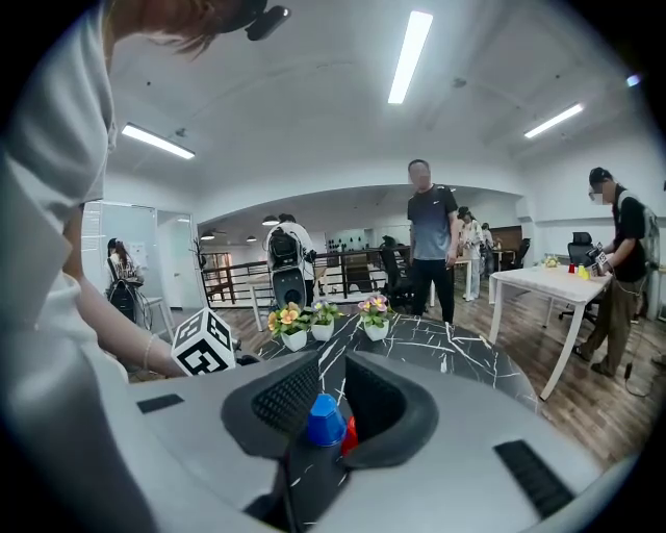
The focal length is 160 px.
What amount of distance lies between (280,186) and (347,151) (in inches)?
52.51

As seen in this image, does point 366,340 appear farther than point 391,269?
No

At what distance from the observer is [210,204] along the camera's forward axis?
2.701 metres

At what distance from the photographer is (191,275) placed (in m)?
2.828

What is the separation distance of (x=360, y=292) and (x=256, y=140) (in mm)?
3602

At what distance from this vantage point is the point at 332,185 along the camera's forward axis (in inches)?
98.84

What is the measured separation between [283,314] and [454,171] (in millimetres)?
3895

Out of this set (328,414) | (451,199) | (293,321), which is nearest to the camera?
(328,414)

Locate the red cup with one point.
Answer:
(349,432)

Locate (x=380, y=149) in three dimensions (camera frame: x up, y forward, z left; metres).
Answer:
(2.195, 2.313, -0.847)

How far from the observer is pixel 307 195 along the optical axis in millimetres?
2595

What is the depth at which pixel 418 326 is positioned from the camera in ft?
1.780

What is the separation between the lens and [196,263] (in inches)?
111.28

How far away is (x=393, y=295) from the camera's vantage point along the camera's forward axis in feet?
7.368

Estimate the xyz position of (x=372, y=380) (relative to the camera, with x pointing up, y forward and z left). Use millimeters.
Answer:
(-60, 76, -22)

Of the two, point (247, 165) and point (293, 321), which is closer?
point (293, 321)

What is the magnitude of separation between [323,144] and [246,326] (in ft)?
10.922

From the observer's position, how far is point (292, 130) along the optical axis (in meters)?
2.146

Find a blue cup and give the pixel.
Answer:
[325,422]
